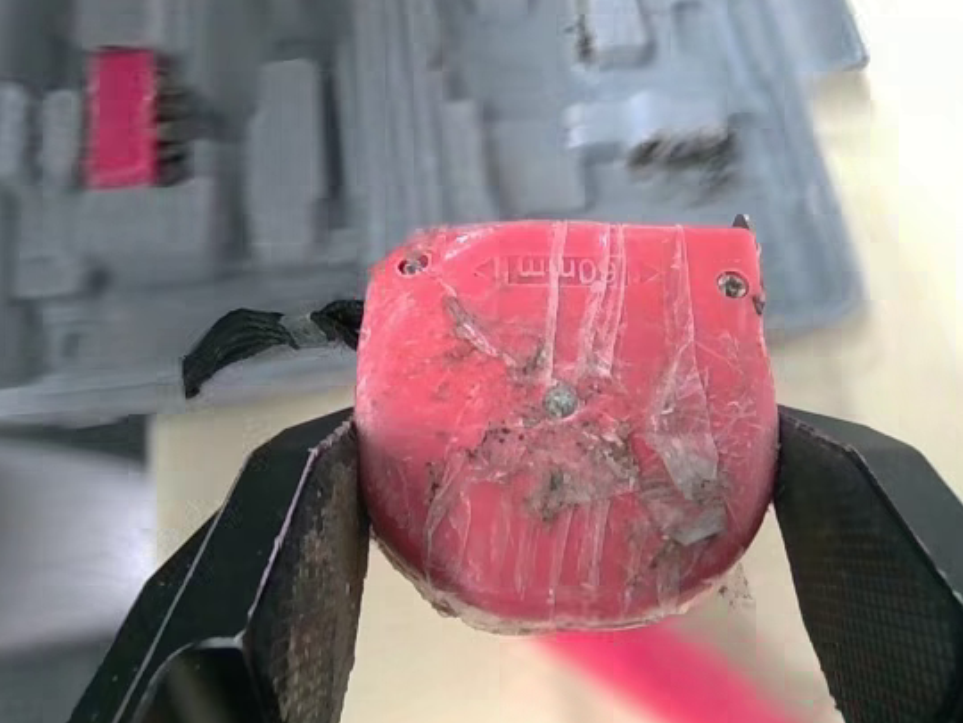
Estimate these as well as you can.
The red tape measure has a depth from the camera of nine centimetres.
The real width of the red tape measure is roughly five centimetres.
